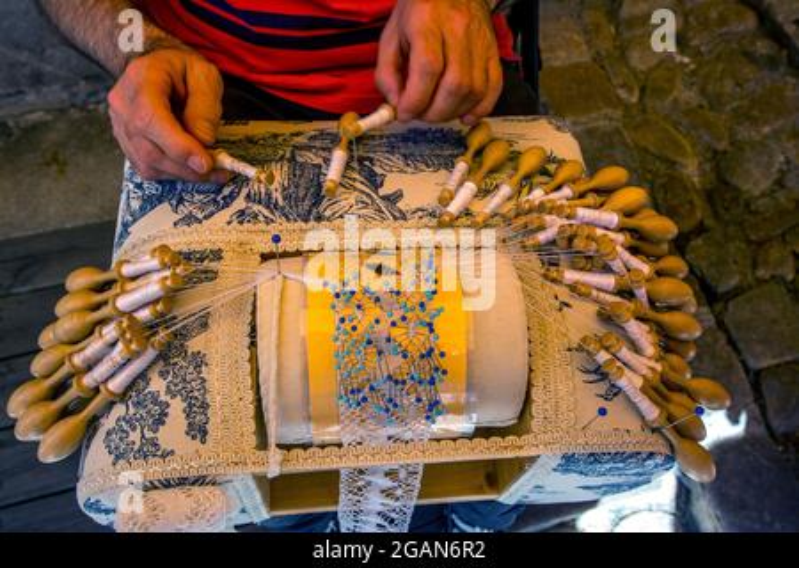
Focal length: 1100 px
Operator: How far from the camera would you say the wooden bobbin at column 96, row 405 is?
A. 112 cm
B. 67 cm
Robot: B
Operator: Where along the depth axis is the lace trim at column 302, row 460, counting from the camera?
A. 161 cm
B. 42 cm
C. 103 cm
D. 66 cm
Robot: D
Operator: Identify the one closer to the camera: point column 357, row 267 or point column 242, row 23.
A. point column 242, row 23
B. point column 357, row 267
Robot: B
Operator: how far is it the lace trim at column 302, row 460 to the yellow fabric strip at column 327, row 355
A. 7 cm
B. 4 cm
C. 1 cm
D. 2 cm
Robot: A
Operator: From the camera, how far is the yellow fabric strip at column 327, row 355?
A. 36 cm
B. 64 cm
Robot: B
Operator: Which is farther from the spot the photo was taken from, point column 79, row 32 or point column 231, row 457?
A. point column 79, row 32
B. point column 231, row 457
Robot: A
